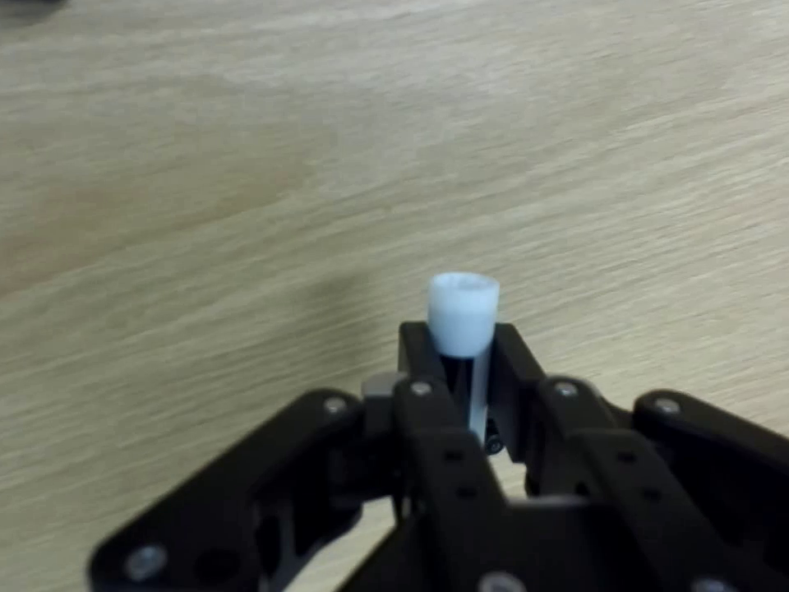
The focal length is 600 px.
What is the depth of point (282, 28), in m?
0.177
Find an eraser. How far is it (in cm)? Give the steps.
Position in the image: (463, 293)
Edges: (428, 312), (496, 317)
Apparent span = √((496 - 428)² + (317 - 312)²) = 68 px
Actual span ≈ 1.7 cm
Depth = focal length × actual span / apparent span = 600 × 1.7 / 68 = 15.0 cm
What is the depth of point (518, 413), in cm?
14.0
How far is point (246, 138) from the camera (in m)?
0.187
